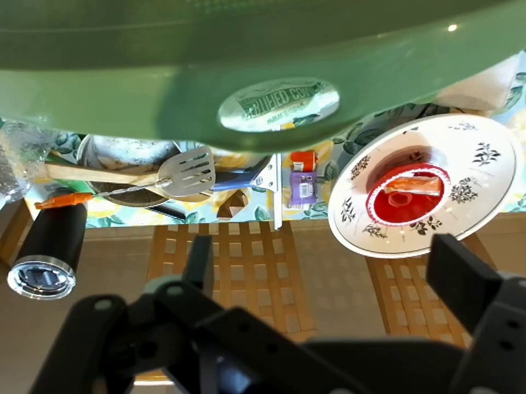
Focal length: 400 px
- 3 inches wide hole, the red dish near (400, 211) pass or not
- no
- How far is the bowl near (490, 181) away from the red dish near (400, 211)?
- 6.5 inches
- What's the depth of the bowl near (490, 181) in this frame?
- 28.5 inches
